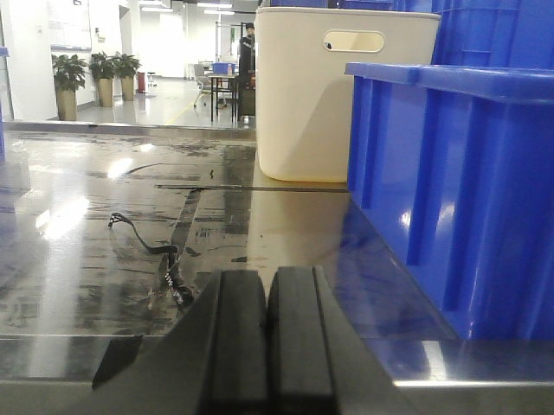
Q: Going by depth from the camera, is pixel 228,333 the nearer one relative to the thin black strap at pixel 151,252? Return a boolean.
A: true
